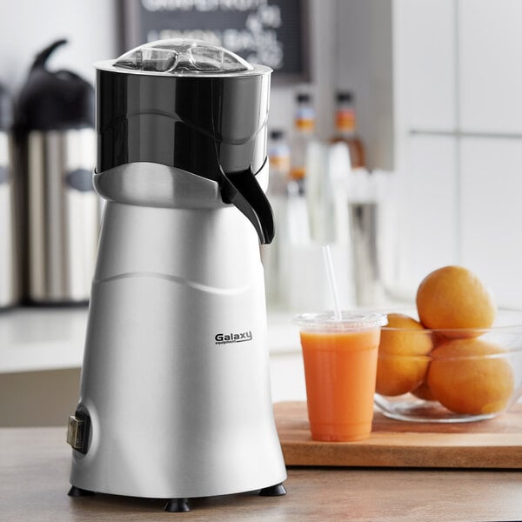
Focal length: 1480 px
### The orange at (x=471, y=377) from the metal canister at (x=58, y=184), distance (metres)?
~1.19 m

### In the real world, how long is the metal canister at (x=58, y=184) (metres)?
~0.42 m

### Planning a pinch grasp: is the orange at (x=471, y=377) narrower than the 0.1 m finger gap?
yes

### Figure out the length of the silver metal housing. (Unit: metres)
~0.27 m

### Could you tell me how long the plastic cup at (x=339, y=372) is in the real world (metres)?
~0.11 m

